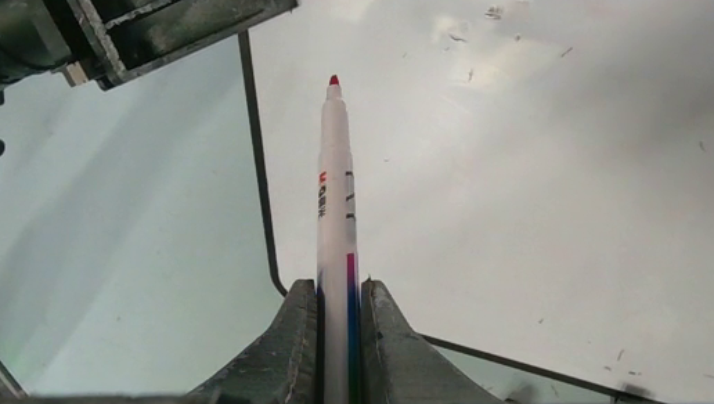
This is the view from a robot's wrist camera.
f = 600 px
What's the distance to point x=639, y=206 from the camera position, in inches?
9.6 inches.
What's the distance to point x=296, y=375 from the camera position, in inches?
3.4 inches.
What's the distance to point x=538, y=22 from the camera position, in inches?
8.9 inches.
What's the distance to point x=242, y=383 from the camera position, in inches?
3.2 inches.
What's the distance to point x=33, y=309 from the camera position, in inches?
17.6 inches.
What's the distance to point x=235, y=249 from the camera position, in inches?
16.4 inches.
